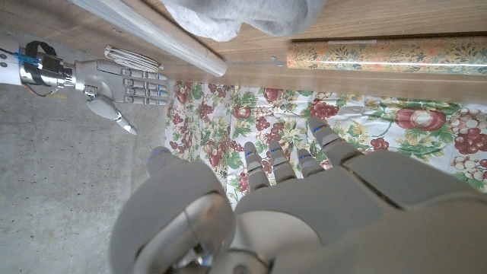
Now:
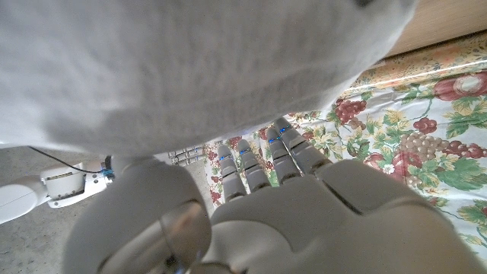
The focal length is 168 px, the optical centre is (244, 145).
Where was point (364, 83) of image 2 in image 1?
[351, 58]
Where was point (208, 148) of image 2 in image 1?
[175, 111]
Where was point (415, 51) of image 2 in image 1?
[407, 36]
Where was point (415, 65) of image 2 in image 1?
[402, 49]
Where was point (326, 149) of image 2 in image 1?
[291, 144]
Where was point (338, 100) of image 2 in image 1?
[315, 99]
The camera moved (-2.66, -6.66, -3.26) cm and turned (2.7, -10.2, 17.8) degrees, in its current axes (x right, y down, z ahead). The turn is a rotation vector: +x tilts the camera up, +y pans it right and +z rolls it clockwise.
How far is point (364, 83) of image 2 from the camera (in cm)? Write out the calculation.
Match in image 1: (351, 58)
Lens distortion: small, but non-square pixels can throw off triangulation
Depth ~ 25.2 cm
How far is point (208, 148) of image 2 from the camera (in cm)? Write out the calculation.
Match in image 1: (175, 111)
Lens distortion: small
Without the rotation = (175, 111) rotated by (-2.7, 10.2, -17.8) degrees = (202, 138)
Shift in y = 138 - 148 = -10 px
Pixels from centre = 138 - 145 = -7 px
Depth = (focal length * move down - pixels from centre * move ahead) / shift = (168 * (-6.66) - (-7) * (-3.26)) / (-10) = (-1118.88 - 22.82) / (-10) = -1141.7 / (-10) = 114.2 cm
